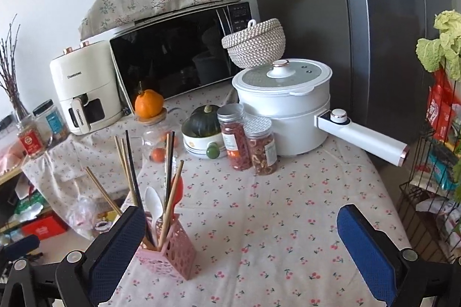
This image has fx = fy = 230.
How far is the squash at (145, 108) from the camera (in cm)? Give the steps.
Actual size ≈ 7.8 cm
Edge pixels: (140, 118), (155, 91)
Size in pixels = √((155 - 140)² + (118 - 91)²) = 31 px
Depth = focal length × actual size / size in pixels = 230 × 7.8 / 31 = 57.9 cm
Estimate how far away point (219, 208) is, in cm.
44.9
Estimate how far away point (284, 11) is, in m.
0.77
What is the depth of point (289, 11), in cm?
73.9
